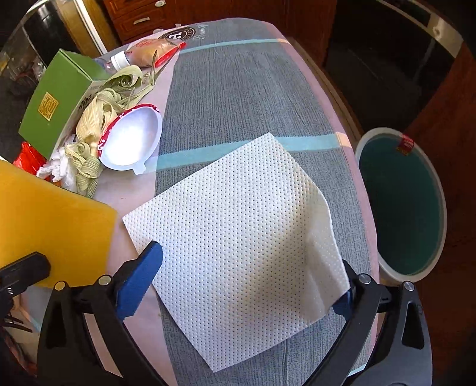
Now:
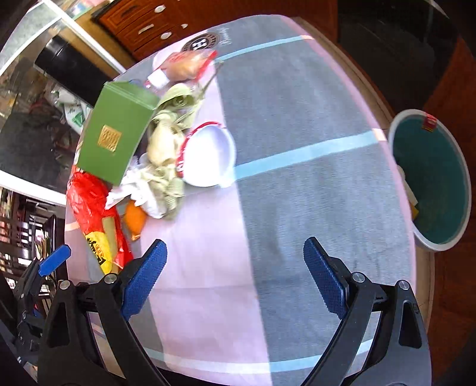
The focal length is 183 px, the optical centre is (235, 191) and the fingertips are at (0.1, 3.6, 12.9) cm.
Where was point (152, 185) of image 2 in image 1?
[72, 162]
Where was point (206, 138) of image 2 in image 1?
[137, 119]
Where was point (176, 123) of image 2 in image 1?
[117, 104]
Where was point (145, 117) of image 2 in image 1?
[82, 88]
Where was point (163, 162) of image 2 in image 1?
[86, 138]
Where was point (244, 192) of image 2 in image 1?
[161, 184]
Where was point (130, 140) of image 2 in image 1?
[65, 111]
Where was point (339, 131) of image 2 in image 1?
[292, 130]
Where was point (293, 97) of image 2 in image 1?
[245, 89]
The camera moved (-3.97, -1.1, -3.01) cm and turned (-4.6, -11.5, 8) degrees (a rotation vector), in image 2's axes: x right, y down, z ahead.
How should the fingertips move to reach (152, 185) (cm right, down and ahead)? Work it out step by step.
Match in image 1: (72, 162)
Lens distortion: too large to triangulate
Depth ≈ 16.1 cm
Right of the camera ≈ -7.8 cm
Down from the camera ≈ -0.6 cm
Offset = (right, down, depth) - fingertips = (-7.8, -0.6, 16.1) - (0.1, 3.6, 12.9) = (-7.9, -4.2, 3.2) cm
Between the fingers? no
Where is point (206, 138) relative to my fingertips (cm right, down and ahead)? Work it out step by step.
Match in image 1: (137, 119)
Lens distortion: too large to triangulate
Depth ≈ 18.8 cm
Right of the camera ≈ -3.1 cm
Down from the camera ≈ -5.7 cm
Offset = (right, down, depth) - fingertips = (-3.1, -5.7, 18.8) - (0.1, 3.6, 12.9) = (-3.2, -9.3, 5.9) cm
Between the fingers? no
